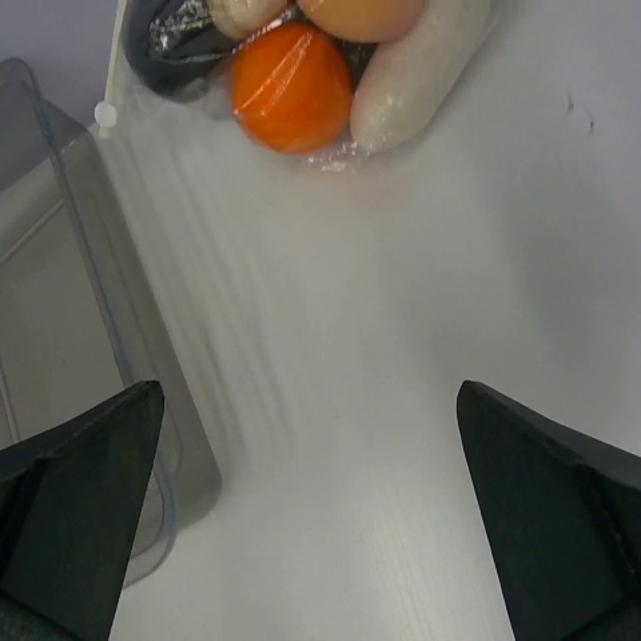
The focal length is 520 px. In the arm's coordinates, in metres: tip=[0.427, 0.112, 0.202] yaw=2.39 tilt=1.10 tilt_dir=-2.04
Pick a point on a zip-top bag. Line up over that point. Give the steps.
Zip-top bag: pixel (322, 67)
Spot straight below the gripper: (463, 402)
Gap right in the picture ≈ -0.049 m
Gap up in the picture ≈ 0.186 m
Picture right, in the arm's axes = (cos(yaw), sin(yaw)) = (cos(2.39), sin(2.39)) = (-0.731, 0.683)
Picture up, in the arm's axes = (-sin(yaw), cos(yaw)) = (-0.683, -0.731)
Move = gap right × picture right + gap up × picture up = -0.049 × (-0.731, 0.683) + 0.186 × (-0.683, -0.731) = (-0.091, -0.169) m
Goal = tip + move = (0.427, 0.112) + (-0.091, -0.169) = (0.336, -0.057) m
Distance to move = √((-0.091)² + (-0.169)²) = 0.192 m
Lined up to begin with (within 0.02 m)? 0.192 ≥ 0.02, so no
